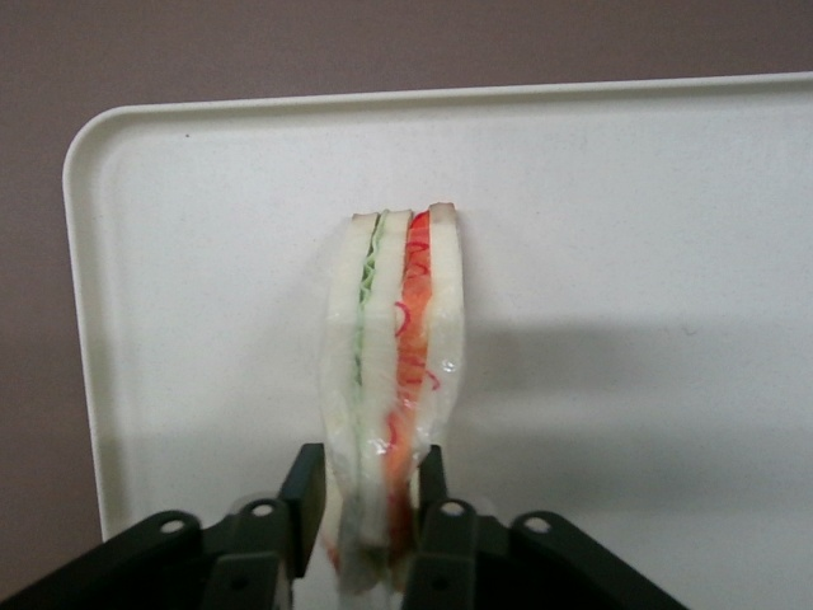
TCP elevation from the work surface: 7 centimetres
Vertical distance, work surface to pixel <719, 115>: 0 centimetres
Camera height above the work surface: 22 centimetres
